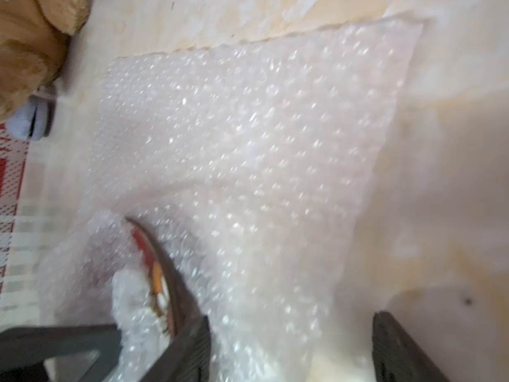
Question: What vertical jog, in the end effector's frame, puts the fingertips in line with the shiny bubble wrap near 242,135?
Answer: Up 4.1 centimetres

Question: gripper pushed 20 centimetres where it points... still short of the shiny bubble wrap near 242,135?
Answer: No

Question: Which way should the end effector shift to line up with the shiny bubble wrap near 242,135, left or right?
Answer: Left

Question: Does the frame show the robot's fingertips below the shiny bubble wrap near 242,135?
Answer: Yes

